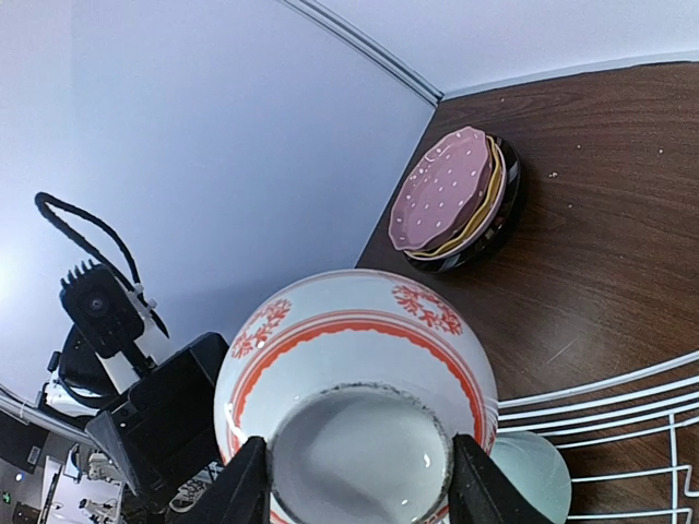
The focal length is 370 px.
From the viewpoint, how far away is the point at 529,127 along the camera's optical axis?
0.464 m

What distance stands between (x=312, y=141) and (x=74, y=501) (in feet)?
14.621

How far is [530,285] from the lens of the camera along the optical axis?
0.369 metres

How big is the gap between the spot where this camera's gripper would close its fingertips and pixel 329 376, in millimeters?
25

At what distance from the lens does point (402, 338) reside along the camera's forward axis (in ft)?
0.344

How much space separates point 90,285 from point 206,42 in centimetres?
59.8

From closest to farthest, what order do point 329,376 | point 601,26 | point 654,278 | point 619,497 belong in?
point 329,376 < point 619,497 < point 654,278 < point 601,26

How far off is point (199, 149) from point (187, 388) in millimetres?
538

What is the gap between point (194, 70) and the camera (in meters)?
0.578

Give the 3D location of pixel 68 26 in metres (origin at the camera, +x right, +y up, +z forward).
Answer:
(-0.536, 0.436, 0.451)

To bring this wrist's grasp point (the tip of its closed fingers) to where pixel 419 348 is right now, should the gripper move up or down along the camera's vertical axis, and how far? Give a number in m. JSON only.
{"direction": "up", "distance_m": 0.029}

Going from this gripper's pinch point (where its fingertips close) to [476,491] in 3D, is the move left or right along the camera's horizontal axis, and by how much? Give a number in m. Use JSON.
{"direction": "right", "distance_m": 0.025}

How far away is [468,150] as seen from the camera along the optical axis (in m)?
0.476

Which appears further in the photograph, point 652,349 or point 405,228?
point 405,228

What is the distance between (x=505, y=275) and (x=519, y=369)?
11.6cm

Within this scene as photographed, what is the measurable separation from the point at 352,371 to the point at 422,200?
46.0 cm

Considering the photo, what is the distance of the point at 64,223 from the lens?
1.749 ft

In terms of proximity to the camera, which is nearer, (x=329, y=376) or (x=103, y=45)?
(x=329, y=376)

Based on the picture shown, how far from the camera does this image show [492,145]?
0.432m

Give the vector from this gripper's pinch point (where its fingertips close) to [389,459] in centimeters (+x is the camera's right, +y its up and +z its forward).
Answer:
(0.7, 0.4, -0.7)

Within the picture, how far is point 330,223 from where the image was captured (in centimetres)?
74.0

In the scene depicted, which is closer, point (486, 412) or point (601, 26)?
point (486, 412)

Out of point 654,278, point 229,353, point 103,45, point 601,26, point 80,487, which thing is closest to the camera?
point 229,353

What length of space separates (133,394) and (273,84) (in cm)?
62.3

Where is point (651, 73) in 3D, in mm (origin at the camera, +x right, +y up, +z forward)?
(355, 222, 304)

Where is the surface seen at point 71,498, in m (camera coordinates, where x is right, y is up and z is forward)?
(-3.019, -2.547, 2.558)

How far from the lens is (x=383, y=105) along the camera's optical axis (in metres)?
0.737
